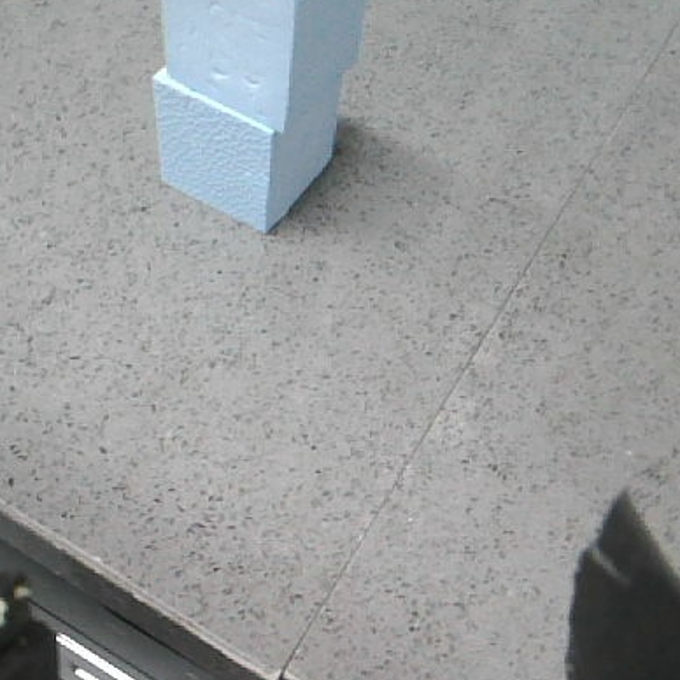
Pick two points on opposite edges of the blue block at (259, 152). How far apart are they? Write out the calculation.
True size ≈ 8.2 cm
Edges: (159, 146), (331, 157)
Size in pixels = √((331 − 159)² + (157 − 146)²) = 172 px
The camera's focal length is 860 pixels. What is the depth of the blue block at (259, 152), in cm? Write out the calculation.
Distance from the camera = focal length × true size ÷ size in pixels = 860 × 8.2 ÷ 172 = 41.0 cm
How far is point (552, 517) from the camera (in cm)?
33.0
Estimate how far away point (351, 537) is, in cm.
32.0
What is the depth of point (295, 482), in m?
0.330
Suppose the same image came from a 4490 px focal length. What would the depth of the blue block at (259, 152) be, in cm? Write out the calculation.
Distance from the camera = focal length × true size ÷ size in pixels = 4490 × 8.2 ÷ 172 = 214.1 cm
